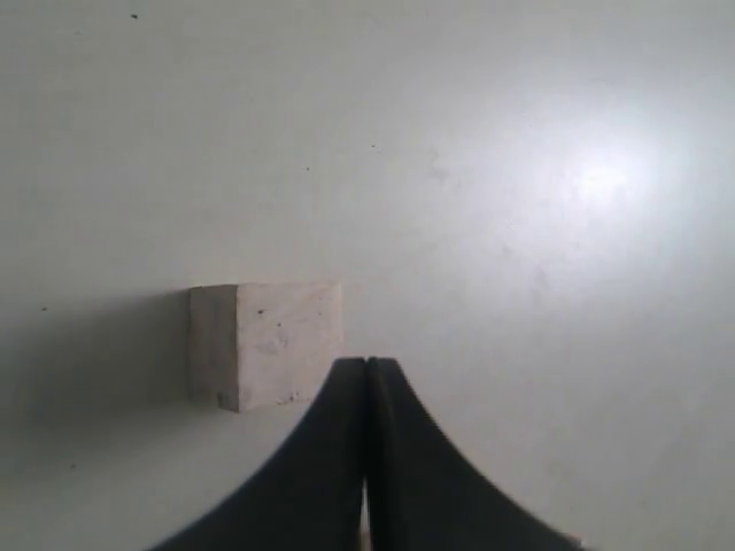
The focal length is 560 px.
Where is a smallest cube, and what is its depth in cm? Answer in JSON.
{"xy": [264, 339], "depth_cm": 17.7}
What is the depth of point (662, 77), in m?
0.466
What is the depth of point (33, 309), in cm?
17.7
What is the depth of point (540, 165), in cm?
35.0
